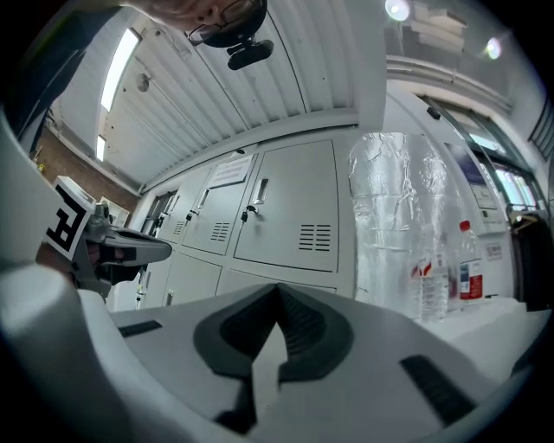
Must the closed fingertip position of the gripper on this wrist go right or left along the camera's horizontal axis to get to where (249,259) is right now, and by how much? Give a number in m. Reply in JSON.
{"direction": "left", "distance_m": 0.060}

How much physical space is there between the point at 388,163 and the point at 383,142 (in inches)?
4.90

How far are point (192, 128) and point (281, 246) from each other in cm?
212.0

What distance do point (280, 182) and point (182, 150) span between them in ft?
8.051

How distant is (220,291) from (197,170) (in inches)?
27.44

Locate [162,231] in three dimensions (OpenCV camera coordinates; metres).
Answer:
(-0.623, 0.071, 0.580)

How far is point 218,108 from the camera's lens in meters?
1.181

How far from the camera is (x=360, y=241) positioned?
28.2 cm

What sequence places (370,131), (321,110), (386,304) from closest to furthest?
(386,304), (370,131), (321,110)

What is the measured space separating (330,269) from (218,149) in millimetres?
1885

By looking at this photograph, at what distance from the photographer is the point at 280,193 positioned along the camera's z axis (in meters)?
0.370

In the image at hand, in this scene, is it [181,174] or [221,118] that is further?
[181,174]

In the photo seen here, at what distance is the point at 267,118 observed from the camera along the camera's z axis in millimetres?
1279

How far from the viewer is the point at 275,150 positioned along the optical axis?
470mm

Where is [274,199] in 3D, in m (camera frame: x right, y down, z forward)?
(-0.004, -0.055, 0.368)

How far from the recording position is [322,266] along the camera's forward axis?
0.811 ft

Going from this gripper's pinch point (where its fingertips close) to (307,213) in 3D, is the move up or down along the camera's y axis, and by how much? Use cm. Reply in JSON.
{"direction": "up", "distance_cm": 6.6}

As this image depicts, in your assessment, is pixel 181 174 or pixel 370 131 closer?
pixel 370 131

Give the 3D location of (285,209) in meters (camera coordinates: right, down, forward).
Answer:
(0.024, -0.023, 0.340)

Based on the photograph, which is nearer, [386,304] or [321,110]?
[386,304]

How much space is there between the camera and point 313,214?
0.304 m

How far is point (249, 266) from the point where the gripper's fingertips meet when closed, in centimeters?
21.9

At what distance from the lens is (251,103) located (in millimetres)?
1122

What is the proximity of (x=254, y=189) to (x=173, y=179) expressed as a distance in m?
2.740

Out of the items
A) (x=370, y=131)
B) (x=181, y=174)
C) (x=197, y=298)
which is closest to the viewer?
(x=197, y=298)

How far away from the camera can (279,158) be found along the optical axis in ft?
1.446

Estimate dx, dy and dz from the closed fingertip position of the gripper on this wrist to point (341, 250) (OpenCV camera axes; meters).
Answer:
(0.140, 0.012, 0.139)
